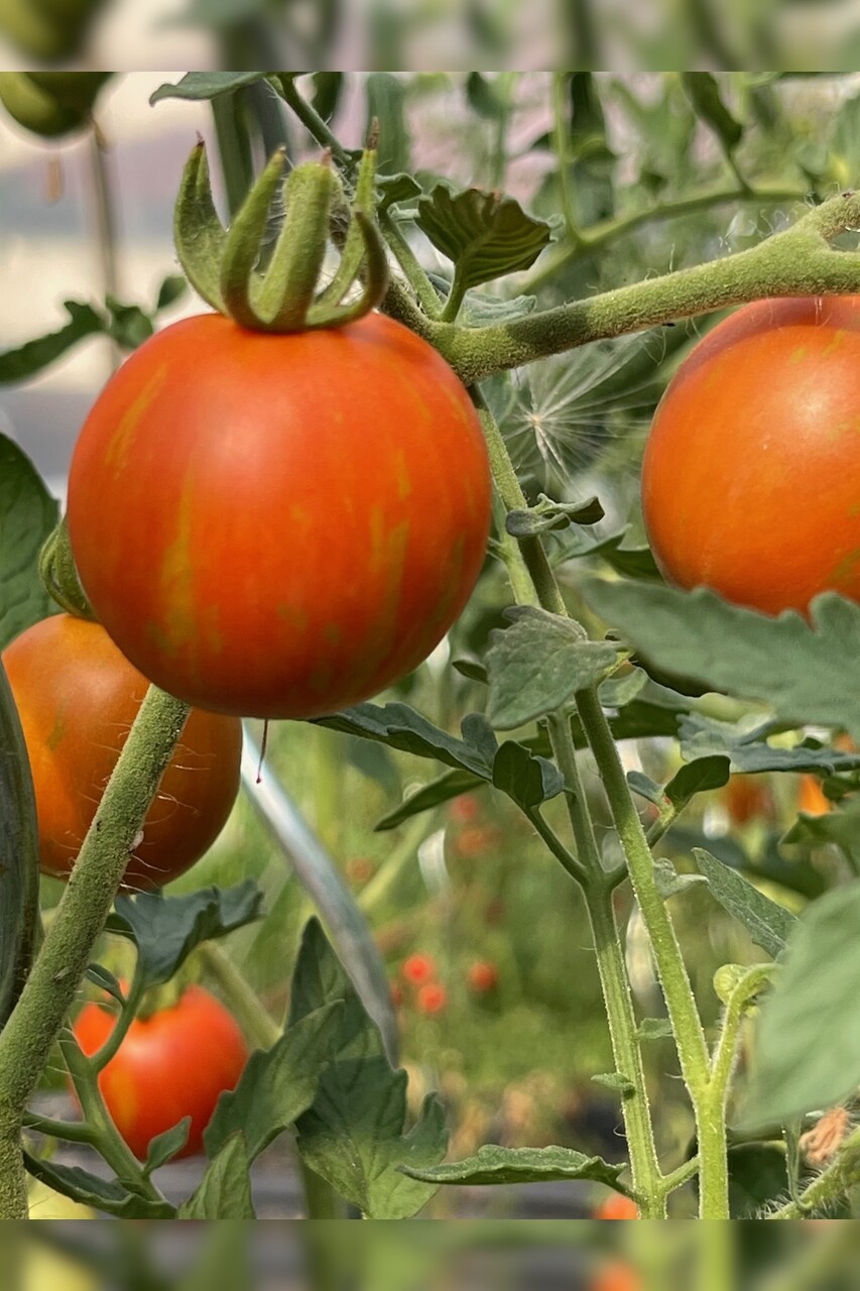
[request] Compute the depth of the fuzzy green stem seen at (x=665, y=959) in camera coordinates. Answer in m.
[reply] It's about 0.334 metres away.
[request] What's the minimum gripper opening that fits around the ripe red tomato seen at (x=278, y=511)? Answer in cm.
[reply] 5.2 centimetres
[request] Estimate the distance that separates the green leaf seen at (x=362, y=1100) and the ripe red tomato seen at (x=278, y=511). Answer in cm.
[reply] It comes to 14.8 centimetres.
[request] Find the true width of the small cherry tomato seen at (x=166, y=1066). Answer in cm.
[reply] That'd be about 4.3 centimetres.
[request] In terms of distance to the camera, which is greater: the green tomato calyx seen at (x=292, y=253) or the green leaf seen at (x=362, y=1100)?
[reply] the green leaf
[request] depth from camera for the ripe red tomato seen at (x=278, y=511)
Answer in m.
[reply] Estimated at 0.276 metres.
